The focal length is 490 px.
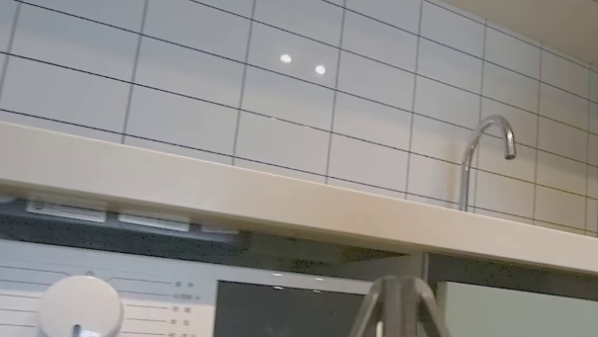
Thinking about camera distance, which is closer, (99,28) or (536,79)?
(99,28)

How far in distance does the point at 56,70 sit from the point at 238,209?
62.3 centimetres

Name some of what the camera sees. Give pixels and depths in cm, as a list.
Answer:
- countertop [264,197]: 39.6 cm
- faucet [466,175]: 109.3 cm

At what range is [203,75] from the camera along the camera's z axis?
95.3 centimetres

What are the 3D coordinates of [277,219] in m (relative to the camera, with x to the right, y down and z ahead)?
(-0.017, 0.042, 0.394)

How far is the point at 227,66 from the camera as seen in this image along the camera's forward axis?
0.973 metres

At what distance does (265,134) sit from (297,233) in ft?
1.795

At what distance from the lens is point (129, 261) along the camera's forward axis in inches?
15.70

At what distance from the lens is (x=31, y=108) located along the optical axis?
85.2cm

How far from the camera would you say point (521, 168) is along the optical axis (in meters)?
1.158

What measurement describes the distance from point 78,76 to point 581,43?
1193 mm

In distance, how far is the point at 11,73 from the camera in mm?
857

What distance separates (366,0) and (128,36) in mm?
496

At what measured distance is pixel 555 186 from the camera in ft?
3.884

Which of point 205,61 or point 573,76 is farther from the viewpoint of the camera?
point 573,76

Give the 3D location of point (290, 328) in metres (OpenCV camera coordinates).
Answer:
(-0.008, 0.135, 0.407)

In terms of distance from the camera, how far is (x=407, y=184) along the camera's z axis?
3.406 ft

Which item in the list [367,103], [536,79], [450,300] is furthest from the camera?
[536,79]
